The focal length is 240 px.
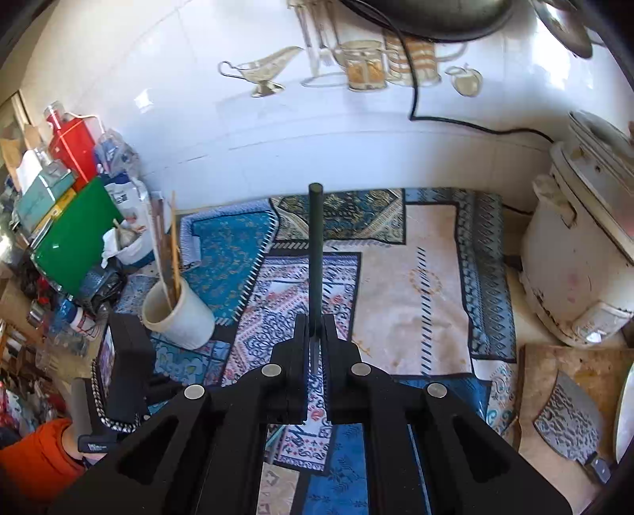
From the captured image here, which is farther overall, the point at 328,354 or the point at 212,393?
the point at 328,354

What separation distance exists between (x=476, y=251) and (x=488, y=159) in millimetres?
150

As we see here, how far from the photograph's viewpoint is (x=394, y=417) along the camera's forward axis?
0.055m

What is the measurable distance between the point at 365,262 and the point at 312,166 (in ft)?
0.600

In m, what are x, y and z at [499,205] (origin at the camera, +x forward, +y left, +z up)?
(0.306, -0.312, 0.094)

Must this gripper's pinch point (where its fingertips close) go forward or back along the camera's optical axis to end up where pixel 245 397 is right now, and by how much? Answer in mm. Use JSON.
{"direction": "back", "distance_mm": 65}

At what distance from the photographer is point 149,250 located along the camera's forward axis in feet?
1.465

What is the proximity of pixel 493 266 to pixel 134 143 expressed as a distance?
758mm

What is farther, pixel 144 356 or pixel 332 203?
pixel 332 203

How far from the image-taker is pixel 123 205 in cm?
39.1

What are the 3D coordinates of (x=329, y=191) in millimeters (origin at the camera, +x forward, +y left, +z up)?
(424, -34, 125)

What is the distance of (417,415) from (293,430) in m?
0.252

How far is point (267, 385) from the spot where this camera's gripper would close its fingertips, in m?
0.060

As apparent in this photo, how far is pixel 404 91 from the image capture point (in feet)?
0.825

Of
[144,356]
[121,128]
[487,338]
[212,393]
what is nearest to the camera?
[212,393]

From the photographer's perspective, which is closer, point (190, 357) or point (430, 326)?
point (430, 326)

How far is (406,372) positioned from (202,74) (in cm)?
52.5

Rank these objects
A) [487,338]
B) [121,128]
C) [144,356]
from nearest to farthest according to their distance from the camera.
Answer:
[144,356] < [487,338] < [121,128]

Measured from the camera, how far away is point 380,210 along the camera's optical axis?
0.408m

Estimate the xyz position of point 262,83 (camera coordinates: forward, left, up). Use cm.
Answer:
(28.5, 7.0, 26.2)

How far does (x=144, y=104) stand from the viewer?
0.323 m

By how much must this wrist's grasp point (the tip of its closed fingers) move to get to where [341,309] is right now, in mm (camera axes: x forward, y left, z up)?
(212, -43, -32)

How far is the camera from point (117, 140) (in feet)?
1.118

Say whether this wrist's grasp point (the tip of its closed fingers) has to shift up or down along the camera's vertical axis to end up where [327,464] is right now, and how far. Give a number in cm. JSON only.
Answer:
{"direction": "down", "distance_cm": 20.1}

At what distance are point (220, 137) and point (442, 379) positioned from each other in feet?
1.658

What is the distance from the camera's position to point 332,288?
14.56 inches

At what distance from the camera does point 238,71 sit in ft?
0.887
